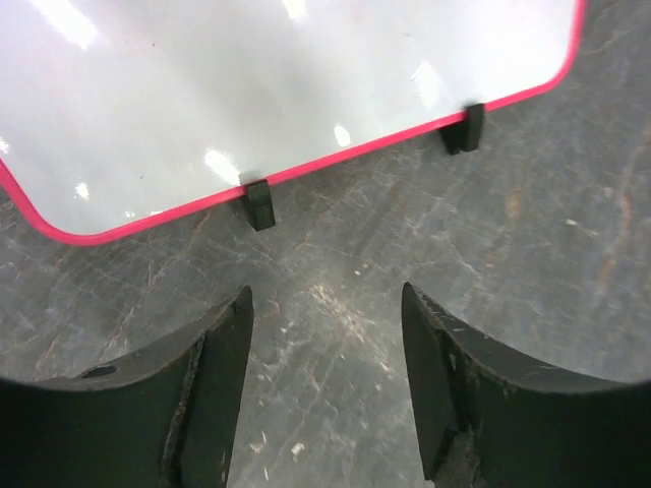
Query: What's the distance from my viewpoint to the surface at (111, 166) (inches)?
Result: 7.7 in.
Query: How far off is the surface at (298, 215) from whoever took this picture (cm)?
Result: 25.9 cm.
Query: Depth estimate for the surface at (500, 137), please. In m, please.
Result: 0.304 m.
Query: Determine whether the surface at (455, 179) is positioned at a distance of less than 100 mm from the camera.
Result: No.
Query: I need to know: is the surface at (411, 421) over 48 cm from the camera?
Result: No.
